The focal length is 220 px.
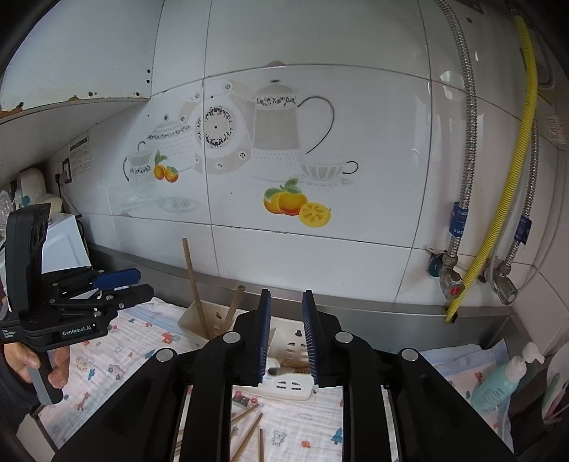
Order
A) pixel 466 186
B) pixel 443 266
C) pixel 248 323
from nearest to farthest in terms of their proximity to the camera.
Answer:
pixel 248 323 → pixel 466 186 → pixel 443 266

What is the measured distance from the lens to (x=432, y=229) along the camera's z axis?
0.270 metres

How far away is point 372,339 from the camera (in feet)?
1.155

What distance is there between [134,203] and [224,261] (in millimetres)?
249

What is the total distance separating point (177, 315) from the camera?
0.425 meters

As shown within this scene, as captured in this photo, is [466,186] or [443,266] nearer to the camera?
[466,186]

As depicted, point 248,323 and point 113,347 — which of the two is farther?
point 113,347

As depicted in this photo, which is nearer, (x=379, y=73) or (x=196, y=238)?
(x=379, y=73)

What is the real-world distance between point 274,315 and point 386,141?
332 mm

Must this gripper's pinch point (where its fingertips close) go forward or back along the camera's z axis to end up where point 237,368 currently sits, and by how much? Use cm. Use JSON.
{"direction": "back", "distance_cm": 6.3}

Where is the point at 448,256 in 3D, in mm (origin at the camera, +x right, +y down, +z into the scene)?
(234, 21, 246)

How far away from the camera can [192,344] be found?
0.892 feet

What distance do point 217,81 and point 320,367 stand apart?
357 millimetres

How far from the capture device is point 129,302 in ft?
0.519

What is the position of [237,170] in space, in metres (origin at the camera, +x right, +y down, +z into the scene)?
(-0.070, -0.107, 0.310)

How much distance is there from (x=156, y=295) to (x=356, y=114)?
560 millimetres

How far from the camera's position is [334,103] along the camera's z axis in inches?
9.30

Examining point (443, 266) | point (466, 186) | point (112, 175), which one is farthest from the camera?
point (112, 175)

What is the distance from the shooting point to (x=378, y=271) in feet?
1.060

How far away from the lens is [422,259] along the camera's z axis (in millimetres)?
294

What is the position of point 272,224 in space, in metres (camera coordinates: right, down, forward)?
(-0.017, -0.026, 0.335)

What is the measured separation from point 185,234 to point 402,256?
38.3 cm

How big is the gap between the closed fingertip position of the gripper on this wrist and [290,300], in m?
0.239

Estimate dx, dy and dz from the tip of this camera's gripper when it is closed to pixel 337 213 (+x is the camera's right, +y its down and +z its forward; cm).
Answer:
(7.5, -7.7, 17.2)

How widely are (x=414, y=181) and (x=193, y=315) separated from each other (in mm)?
367

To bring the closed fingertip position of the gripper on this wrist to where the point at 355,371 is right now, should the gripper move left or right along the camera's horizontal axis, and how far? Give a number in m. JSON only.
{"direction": "right", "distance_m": 0.021}

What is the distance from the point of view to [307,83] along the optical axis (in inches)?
9.09
